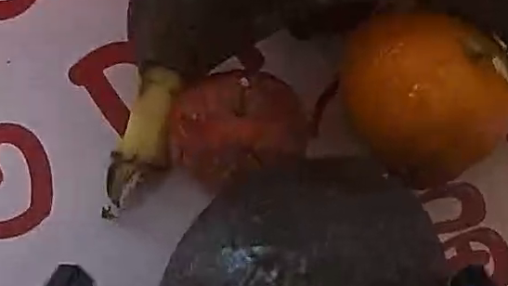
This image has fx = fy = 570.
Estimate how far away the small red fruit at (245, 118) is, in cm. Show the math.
True size ≈ 3.3 cm
Endpoints: (169, 151), (298, 96)
Size in pixels = √((298 − 169)² + (151 − 96)²) = 140 px
Distance = focal length × true size ÷ size in pixels = 570 × 3.3 ÷ 140 = 13.4 cm
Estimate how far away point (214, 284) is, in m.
0.093
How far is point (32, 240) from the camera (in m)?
0.137
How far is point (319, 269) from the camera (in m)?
0.091
